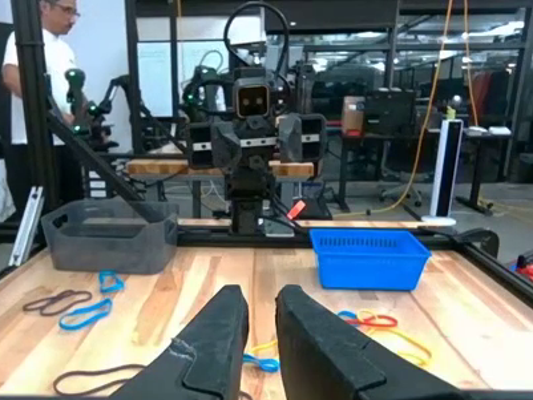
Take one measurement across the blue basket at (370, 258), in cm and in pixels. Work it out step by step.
Physical size: about 14.1 cm
Opposite edges: (317, 258), (426, 260)
Apparent size = sqrt((426 - 317)^2 + (260 - 258)^2) = 109 px
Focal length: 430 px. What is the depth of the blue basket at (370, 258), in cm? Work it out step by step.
Distance = focal length * physical size / apparent size = 430 * 14.1 / 109 = 55.6 cm
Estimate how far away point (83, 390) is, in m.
0.392
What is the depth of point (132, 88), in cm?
223.6
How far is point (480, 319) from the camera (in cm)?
51.3
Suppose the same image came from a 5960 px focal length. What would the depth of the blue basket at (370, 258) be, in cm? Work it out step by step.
Distance = focal length * physical size / apparent size = 5960 * 14.1 / 109 = 771.0 cm
